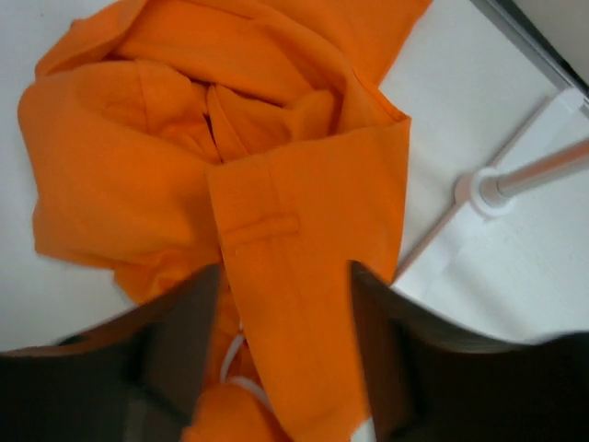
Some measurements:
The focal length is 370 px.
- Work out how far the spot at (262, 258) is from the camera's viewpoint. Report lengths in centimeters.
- around 23.8 centimeters
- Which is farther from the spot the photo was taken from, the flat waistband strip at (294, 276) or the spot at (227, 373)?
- the spot at (227, 373)
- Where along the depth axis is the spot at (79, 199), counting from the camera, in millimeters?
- around 254 millimeters
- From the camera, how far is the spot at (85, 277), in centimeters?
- around 33.5 centimeters
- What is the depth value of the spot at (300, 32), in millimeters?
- around 380 millimeters
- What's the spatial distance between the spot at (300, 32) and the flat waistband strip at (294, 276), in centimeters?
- around 27.3 centimeters
